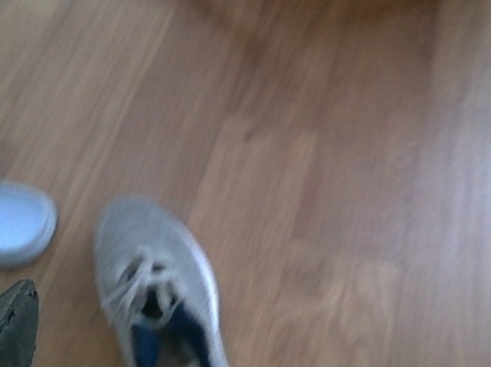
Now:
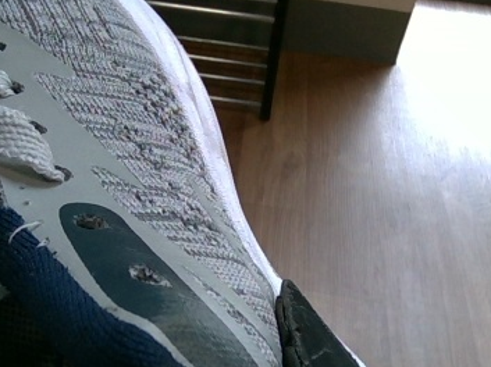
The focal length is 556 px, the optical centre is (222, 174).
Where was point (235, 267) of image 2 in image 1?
moved
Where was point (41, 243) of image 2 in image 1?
moved
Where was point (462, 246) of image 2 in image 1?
out of view
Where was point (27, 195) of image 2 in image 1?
moved
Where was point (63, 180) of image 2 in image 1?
moved
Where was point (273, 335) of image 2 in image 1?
on the gripper
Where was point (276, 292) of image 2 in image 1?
on the gripper
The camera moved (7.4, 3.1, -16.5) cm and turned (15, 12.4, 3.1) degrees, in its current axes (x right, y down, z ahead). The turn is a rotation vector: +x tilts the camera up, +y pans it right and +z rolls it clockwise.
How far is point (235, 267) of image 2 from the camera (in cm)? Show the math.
In image 1: it moved, so can't triangulate
Depth by eye ≈ 8.5 cm
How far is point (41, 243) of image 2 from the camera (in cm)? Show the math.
In image 1: it moved, so can't triangulate
Depth by eye ≈ 6.8 cm
